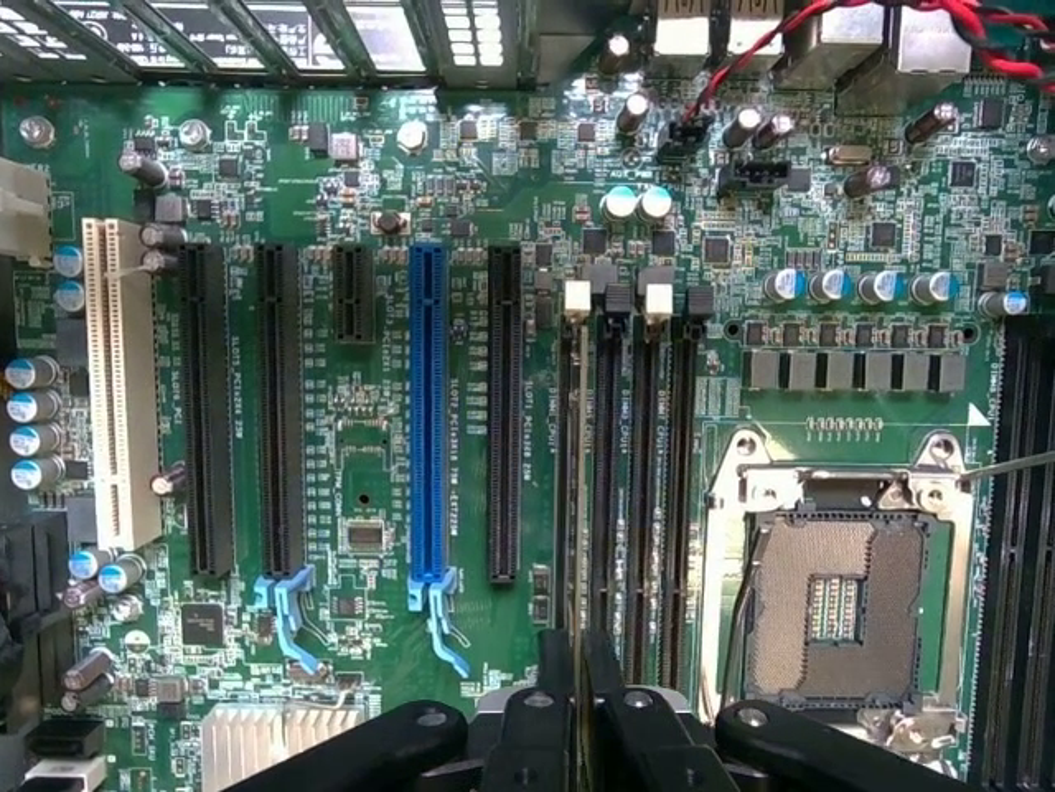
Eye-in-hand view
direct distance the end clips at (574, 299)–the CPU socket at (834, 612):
119 mm
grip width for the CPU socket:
49 mm
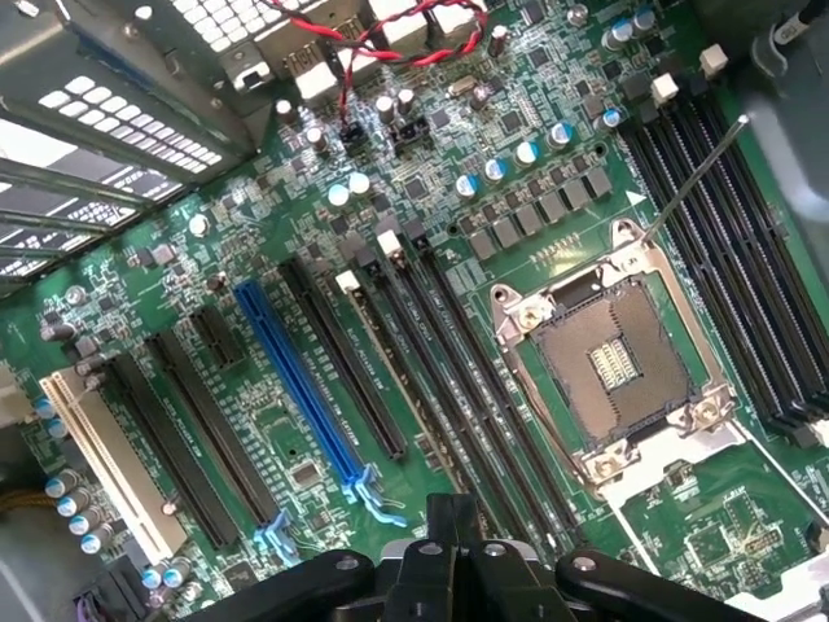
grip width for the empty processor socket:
49 mm
